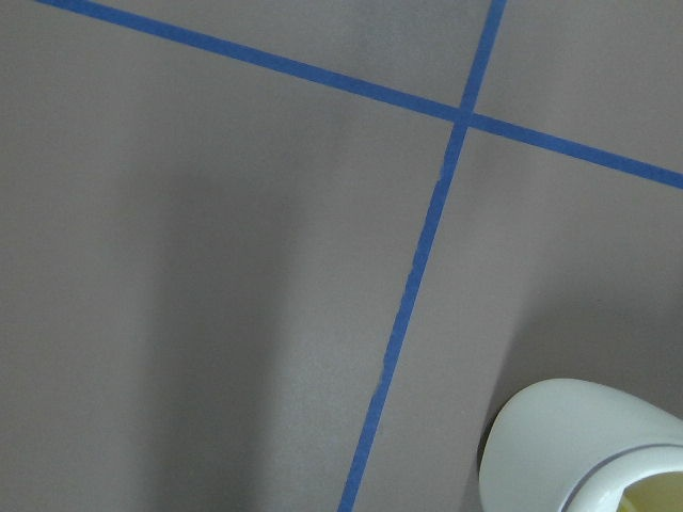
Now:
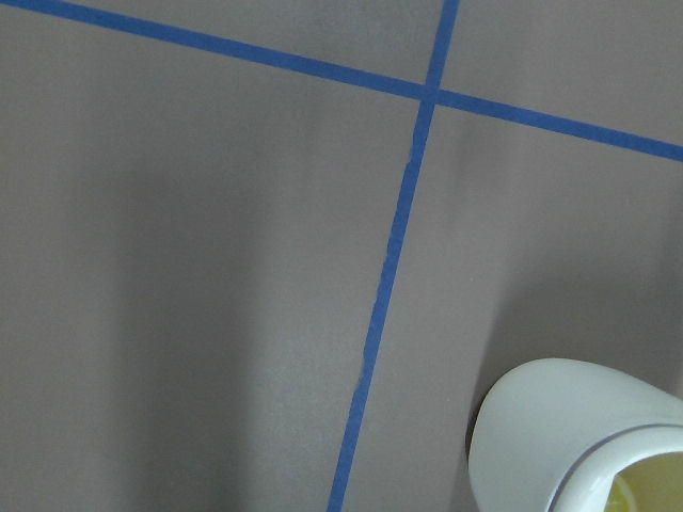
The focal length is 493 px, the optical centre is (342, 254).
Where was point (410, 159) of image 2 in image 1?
[440, 177]
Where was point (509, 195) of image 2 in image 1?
[533, 218]
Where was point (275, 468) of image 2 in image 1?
[291, 465]
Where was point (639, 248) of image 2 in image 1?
[657, 276]
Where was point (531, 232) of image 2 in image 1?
[553, 254]
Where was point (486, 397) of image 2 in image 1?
[500, 411]
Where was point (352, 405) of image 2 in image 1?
[369, 410]
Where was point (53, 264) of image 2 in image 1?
[98, 254]
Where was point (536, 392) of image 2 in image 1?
[549, 408]
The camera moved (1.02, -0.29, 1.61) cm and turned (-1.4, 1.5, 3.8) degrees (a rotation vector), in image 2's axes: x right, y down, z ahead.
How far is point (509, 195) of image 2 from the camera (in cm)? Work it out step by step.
Same point in image 1: (533, 218)
Lens distortion: small
Without the rotation = (533, 218) rotated by (1.4, -1.5, -3.8) degrees = (516, 194)
Shift in x = 516 - 509 = 7 px, too small to triangulate
Depth ≈ 33.2 cm
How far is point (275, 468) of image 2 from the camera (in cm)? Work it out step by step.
Same point in image 1: (291, 465)
Lens distortion: small
Without the rotation = (291, 465) rotated by (1.4, -1.5, -3.8) degrees = (292, 455)
Shift in x = 292 - 275 = 17 px
Pixels from centre = 292 - 342 = -50 px
Depth = (focal length · move right - pixels from centre · move ahead) / shift = (493 · 1.02 - (-50) · 1.61) / 17 = (502.86 - (-80.5)) / 17 = 583.36 / 17 = 34.3 cm
